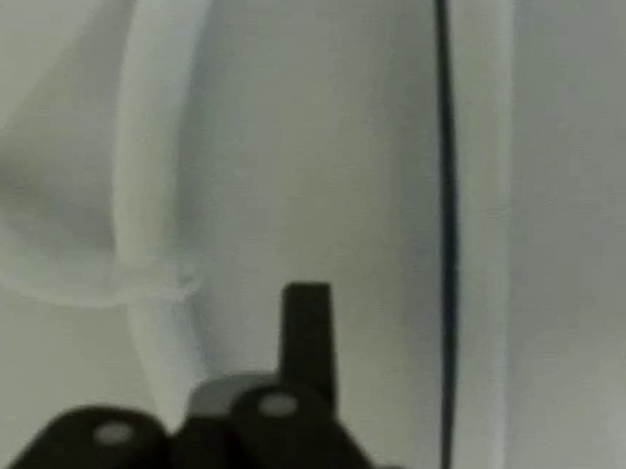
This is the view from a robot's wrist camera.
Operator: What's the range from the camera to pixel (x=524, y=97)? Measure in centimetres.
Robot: It's about 16.0 centimetres away.
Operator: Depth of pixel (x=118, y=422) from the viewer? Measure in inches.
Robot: About 4.6 inches.
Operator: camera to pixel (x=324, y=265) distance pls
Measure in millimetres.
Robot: I'd estimate 173 millimetres.
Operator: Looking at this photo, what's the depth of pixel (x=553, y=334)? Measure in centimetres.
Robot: Depth: 17.7 centimetres.
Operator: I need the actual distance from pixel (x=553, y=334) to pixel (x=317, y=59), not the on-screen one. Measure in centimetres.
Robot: Looks like 6.1 centimetres.
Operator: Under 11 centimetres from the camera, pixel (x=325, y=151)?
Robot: nope
